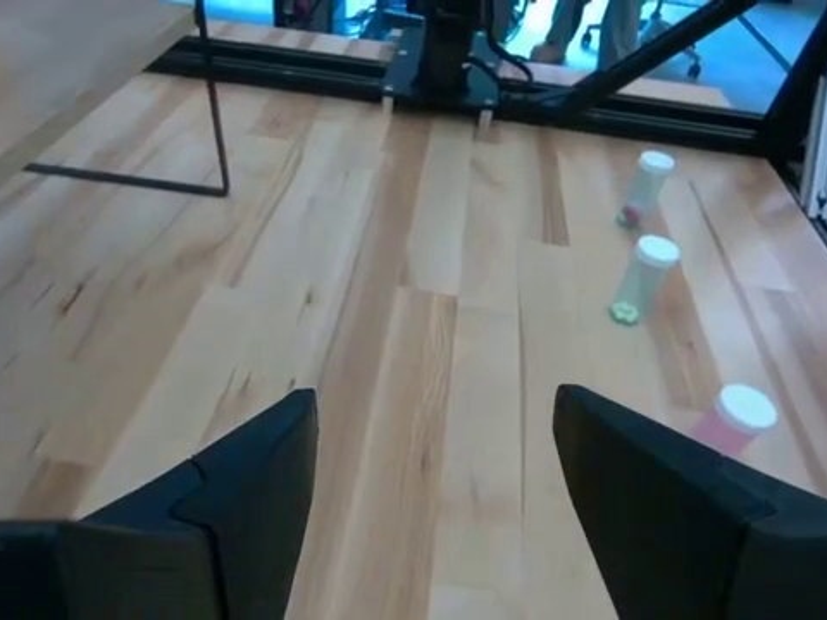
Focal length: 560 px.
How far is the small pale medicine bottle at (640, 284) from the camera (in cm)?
38.9
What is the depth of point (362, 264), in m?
0.423
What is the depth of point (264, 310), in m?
0.380
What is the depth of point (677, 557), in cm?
6.9
